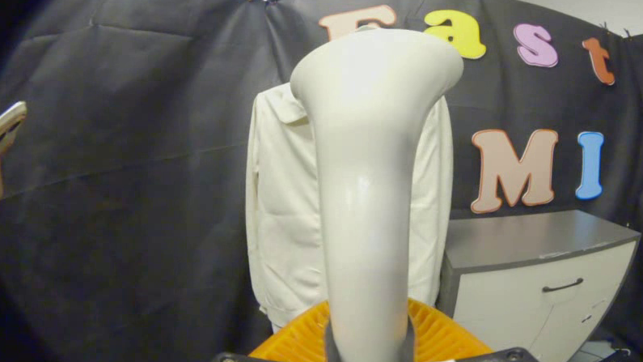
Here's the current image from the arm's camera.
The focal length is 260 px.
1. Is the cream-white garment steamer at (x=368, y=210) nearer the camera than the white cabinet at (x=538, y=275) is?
yes
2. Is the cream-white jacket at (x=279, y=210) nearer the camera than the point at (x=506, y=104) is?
yes
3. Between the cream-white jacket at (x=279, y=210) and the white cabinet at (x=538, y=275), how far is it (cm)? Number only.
50.2
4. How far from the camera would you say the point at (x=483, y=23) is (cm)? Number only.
66.3
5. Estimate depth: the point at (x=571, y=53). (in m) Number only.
0.570
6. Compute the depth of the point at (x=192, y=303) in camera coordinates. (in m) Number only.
0.522
